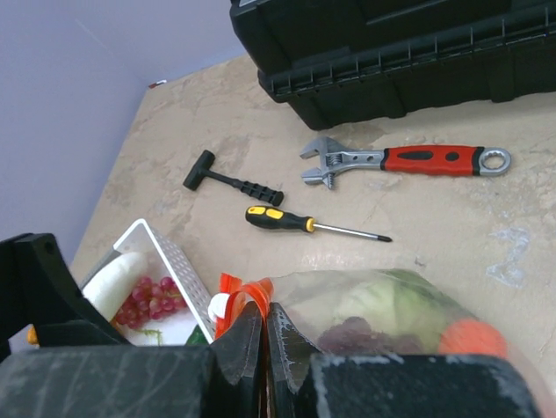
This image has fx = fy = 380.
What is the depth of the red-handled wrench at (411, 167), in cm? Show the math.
Actual span ≈ 21.0 cm
Edge pixels: (321, 162), (502, 174)
Span in the image = √((502 − 321)² + (174 − 162)²) = 181 px
Distance = focal length × actual span / span in the image = 380 × 21.0 / 181 = 44.1 cm
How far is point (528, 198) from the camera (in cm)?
36.6
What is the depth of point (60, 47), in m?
0.795
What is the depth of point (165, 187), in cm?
70.9
